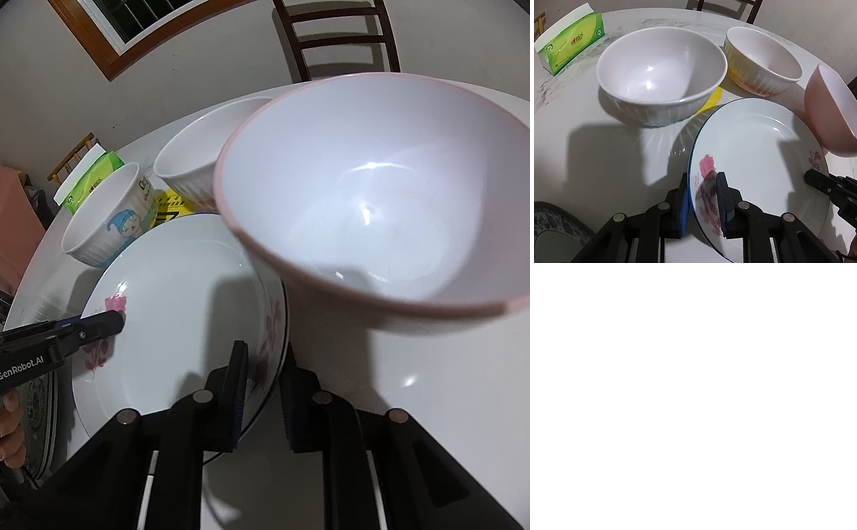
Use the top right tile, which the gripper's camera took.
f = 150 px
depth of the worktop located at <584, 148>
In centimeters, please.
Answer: 12.5
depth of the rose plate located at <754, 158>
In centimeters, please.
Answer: 14.5
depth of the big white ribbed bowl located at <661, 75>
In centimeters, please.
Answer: 16.8
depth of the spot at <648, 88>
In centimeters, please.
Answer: 16.6
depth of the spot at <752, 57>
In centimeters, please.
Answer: 21.5
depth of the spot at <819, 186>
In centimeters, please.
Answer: 11.6
